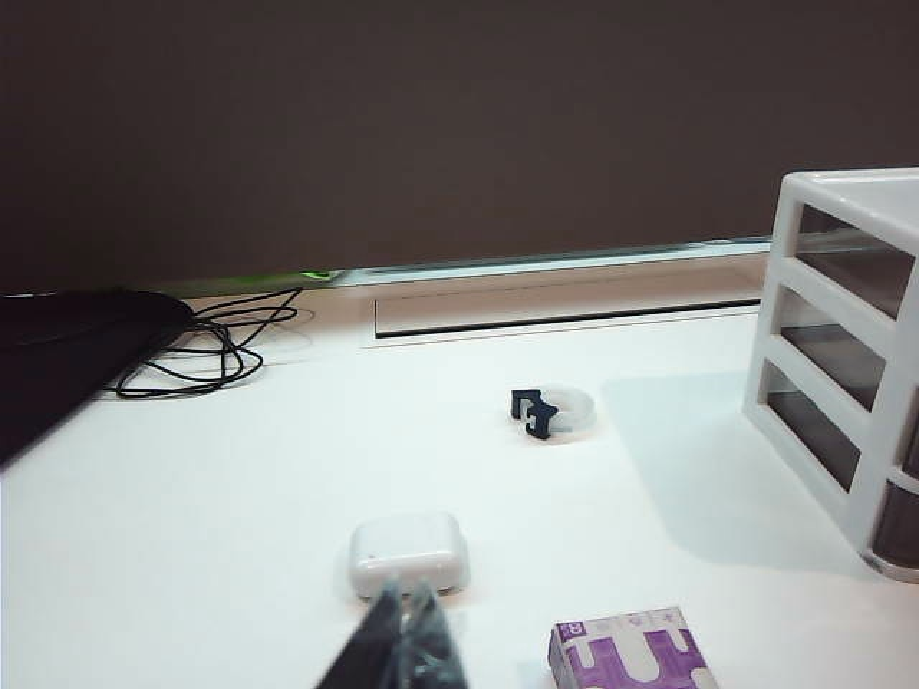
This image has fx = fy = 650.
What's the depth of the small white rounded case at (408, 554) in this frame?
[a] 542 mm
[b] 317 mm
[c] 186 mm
b
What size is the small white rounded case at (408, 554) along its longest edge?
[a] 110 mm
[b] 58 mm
b
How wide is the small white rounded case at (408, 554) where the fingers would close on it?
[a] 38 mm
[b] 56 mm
a
